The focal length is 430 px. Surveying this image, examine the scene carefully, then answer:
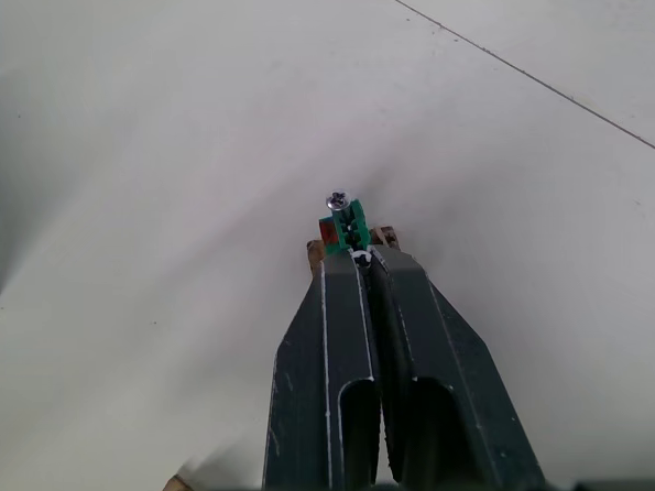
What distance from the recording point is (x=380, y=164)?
0.145 meters

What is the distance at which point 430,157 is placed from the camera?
0.144 m

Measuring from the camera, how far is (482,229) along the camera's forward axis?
0.128 meters

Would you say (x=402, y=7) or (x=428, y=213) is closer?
(x=428, y=213)

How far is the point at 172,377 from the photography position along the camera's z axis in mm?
118

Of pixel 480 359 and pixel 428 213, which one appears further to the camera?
pixel 428 213

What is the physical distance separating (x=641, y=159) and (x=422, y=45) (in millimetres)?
89

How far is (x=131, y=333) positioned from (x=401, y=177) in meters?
0.096

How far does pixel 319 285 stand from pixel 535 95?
0.125 meters

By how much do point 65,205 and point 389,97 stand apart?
124 millimetres

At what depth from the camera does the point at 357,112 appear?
0.519ft

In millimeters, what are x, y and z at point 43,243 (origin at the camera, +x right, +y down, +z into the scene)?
(-98, -1, 147)

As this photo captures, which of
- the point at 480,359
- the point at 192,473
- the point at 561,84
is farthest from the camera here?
the point at 561,84

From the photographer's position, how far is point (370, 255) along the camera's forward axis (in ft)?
0.298

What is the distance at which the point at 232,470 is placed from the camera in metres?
0.107

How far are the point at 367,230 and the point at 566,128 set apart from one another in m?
0.090

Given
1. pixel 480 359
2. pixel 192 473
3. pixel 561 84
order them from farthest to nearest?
pixel 561 84 → pixel 192 473 → pixel 480 359

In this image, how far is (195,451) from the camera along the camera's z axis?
110 mm

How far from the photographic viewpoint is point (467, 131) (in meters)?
0.149

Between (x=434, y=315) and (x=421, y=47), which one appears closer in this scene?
(x=434, y=315)

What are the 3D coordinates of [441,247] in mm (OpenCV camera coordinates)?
(34, 0, 126)

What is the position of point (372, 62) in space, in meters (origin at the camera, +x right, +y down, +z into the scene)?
(0.018, -0.073, 0.171)

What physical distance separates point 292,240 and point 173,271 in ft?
0.127
